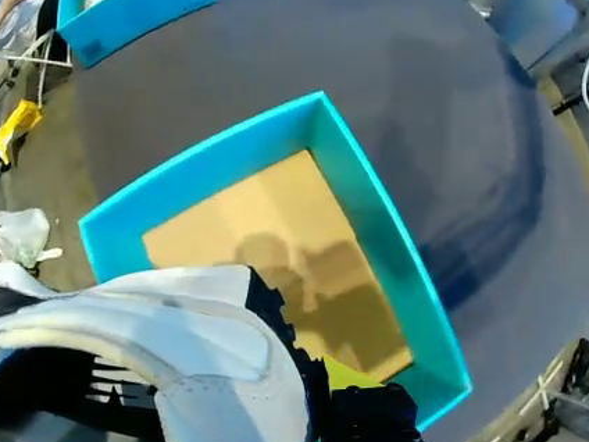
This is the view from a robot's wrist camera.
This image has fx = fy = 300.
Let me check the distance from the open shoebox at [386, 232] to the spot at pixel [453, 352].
around 148 millimeters
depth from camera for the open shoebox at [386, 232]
around 298 millimeters
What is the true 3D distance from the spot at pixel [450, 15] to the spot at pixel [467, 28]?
around 51 millimeters
